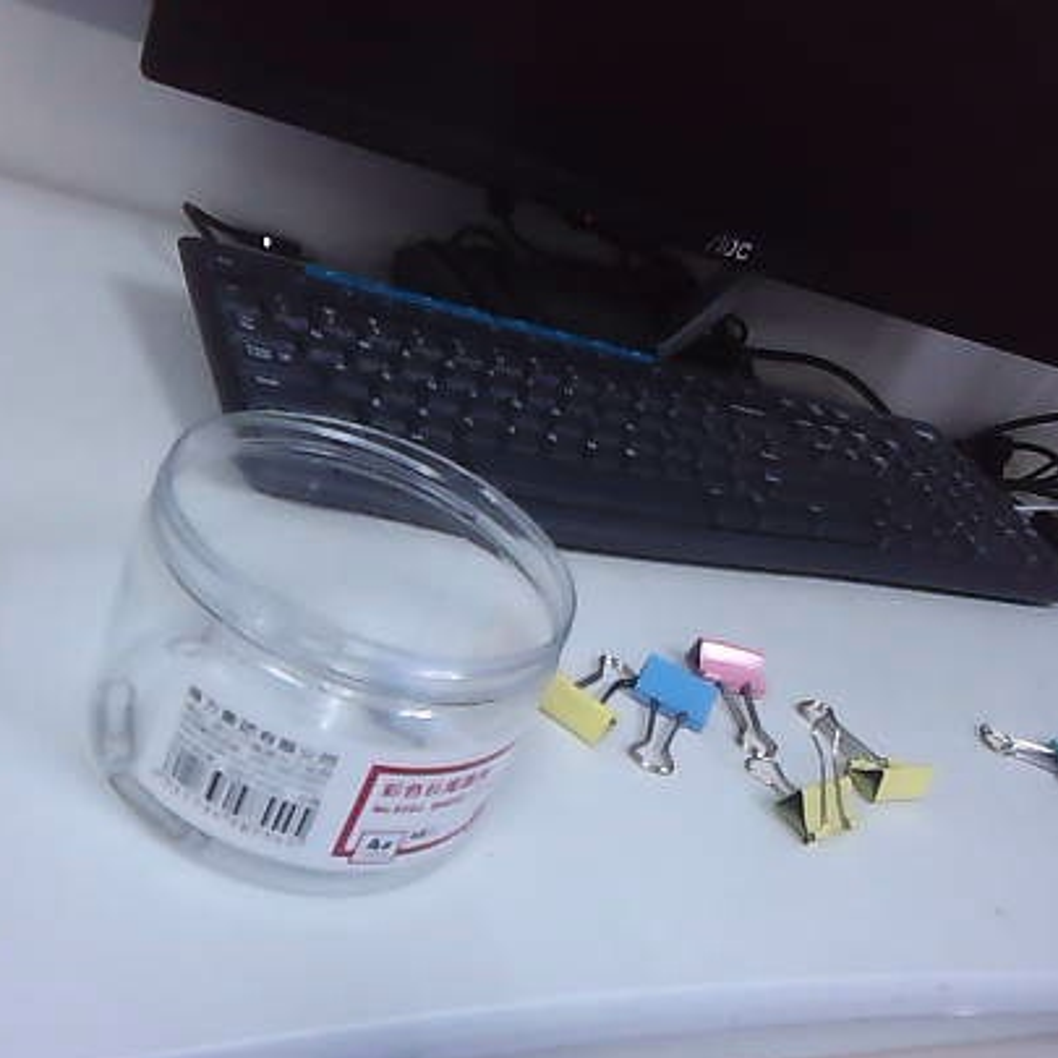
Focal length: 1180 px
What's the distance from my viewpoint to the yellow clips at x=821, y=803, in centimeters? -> 36.2 centimeters
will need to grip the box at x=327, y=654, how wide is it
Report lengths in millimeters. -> 89 millimeters
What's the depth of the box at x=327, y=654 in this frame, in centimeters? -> 22.4 centimeters
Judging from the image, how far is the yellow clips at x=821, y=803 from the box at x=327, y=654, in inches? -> 7.7 inches
